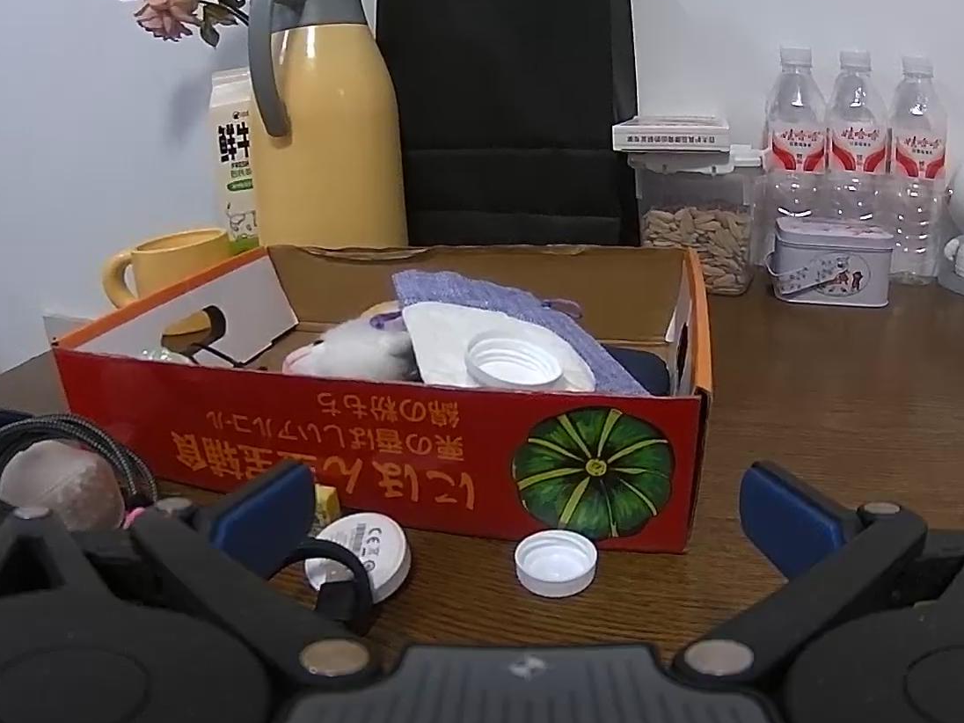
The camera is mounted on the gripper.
If a plate must go to the right of both the white lid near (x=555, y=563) and the white soft toy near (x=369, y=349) in the image, which one must it go beside, the white lid or the white soft toy?
1: the white soft toy 2: the white lid

2

If I drag the white lid straight away from the white soft toy, which way does it move in the image, left or right?
1: right 2: left

1

If this image loads line by line from the top down, which of the white lid or the white soft toy appears on screen first?
1: the white soft toy 2: the white lid

1

